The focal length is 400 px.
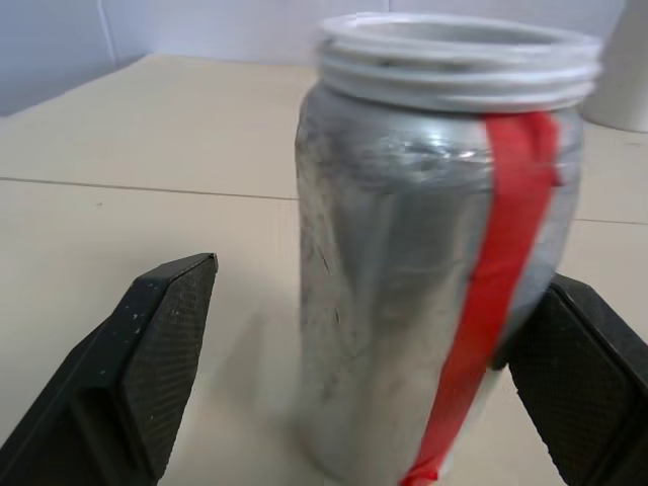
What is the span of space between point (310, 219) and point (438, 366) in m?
0.035

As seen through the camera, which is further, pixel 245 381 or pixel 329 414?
pixel 245 381

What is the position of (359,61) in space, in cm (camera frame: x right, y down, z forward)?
(0.5, -2.6, 5.7)

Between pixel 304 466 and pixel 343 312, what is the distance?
6.3 cm

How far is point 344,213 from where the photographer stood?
0.063m

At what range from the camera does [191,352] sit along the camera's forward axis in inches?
3.23

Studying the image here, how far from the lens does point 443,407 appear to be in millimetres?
80

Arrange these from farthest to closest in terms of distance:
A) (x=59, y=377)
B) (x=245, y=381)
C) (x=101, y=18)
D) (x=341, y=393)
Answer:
(x=101, y=18) > (x=245, y=381) > (x=341, y=393) > (x=59, y=377)

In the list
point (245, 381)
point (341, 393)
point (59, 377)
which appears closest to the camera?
point (59, 377)

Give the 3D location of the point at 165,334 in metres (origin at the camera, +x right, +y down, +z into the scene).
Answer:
(-0.027, 0.016, 0.068)

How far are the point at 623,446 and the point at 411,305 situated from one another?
0.121 ft

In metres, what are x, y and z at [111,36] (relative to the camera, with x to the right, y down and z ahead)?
(-0.310, -0.303, 0.574)

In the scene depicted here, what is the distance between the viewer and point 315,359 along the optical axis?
0.280ft

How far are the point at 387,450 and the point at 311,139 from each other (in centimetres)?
6.8

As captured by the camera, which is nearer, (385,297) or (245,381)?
(385,297)

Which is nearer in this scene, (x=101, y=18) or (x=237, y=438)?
(x=237, y=438)

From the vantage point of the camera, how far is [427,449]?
0.087 m

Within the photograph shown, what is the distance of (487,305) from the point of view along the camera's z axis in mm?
66

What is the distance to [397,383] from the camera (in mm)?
76

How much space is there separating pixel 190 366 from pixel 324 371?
0.028 m

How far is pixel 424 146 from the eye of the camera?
0.056m

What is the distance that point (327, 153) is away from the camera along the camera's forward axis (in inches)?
2.47
